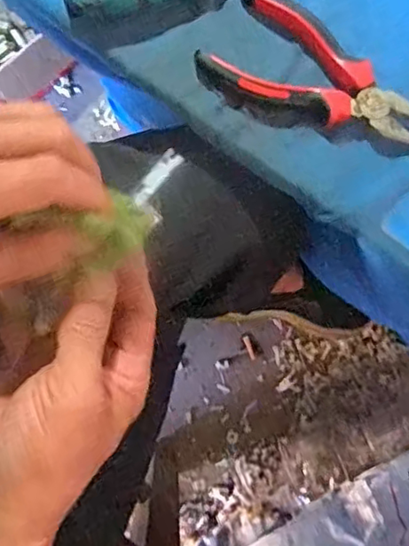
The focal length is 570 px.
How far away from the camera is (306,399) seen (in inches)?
38.95

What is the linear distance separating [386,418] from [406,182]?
671 millimetres

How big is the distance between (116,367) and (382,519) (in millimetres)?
729

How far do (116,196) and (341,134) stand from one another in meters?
0.161

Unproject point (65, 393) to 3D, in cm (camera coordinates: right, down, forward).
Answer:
(-6.4, 5.3, 28.1)

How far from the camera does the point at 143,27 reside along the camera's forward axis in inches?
14.28

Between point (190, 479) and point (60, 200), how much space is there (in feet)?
2.641

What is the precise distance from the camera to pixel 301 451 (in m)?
0.974

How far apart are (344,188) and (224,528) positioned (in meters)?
0.732

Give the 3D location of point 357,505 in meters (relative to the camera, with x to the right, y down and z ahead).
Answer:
(0.216, 0.315, 0.889)

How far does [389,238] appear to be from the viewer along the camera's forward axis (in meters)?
0.364

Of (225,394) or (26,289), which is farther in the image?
(225,394)

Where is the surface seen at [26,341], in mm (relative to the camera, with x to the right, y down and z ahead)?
(-94, 33, 317)

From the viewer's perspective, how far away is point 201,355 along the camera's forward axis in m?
0.998

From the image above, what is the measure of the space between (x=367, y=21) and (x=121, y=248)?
0.796 feet

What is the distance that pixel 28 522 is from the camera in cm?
28.1

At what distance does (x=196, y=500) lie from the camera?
38.33 inches

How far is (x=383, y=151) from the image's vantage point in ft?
1.194

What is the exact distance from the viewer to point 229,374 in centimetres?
99.5
